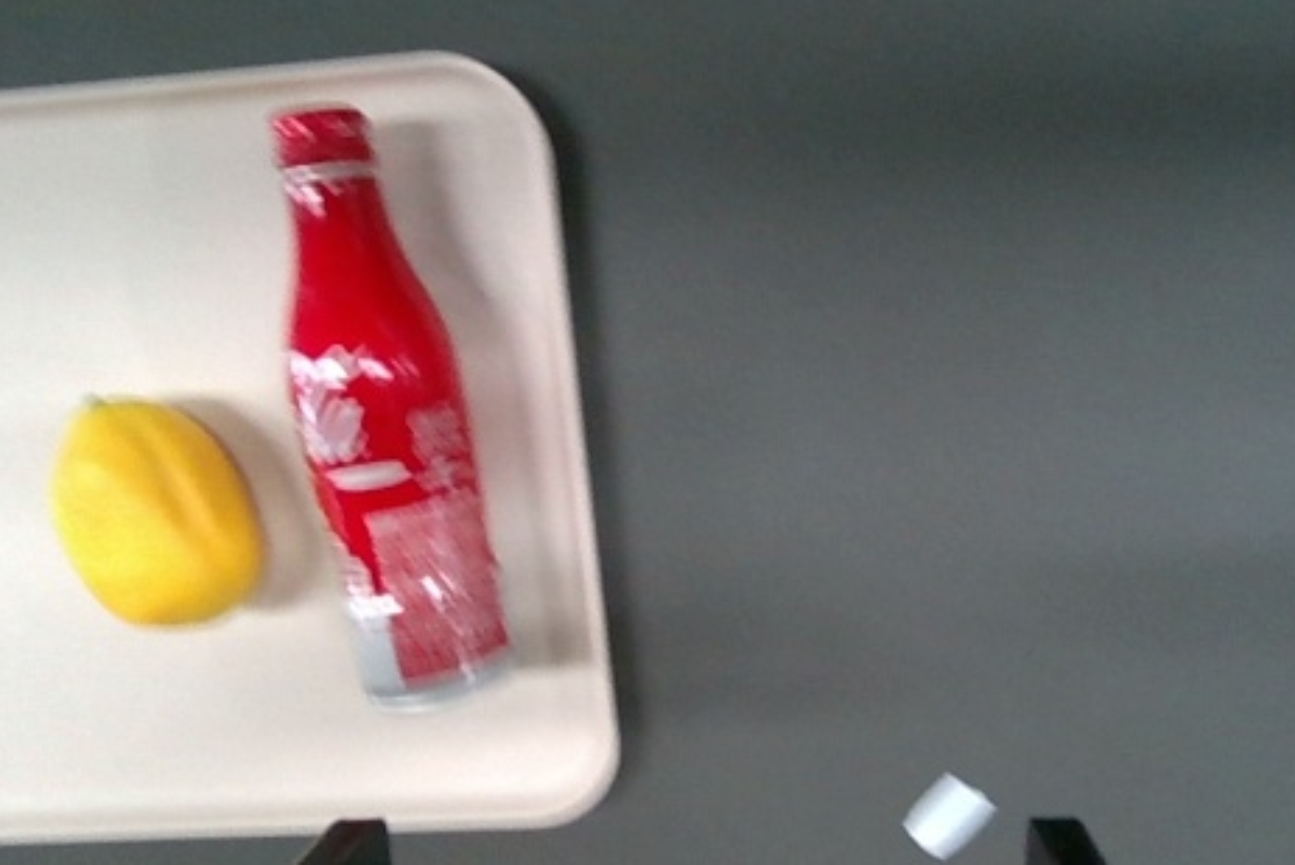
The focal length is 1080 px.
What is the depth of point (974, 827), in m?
0.394
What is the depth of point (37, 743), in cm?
40.7
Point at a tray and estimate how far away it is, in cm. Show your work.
Pixel: (23, 720)
Edge pixels: (216, 74), (240, 836)
Apparent size = √((240 − 216)² + (836 − 74)²) = 762 px
True size ≈ 27.7 cm
Distance = focal length × true size / apparent size = 1080 × 27.7 / 762 = 39.3 cm
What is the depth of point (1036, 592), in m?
0.375
